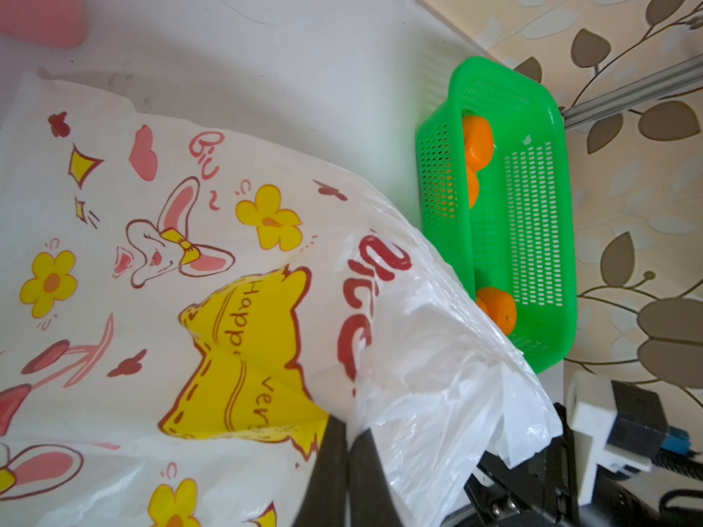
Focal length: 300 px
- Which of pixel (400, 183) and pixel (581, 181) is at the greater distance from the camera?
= pixel (581, 181)
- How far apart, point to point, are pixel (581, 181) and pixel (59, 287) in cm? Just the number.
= 92.0
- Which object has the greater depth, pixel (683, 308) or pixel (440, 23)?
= pixel (683, 308)
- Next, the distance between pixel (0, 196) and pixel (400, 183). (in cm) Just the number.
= 37.5
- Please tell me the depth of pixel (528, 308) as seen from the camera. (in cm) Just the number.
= 50.5
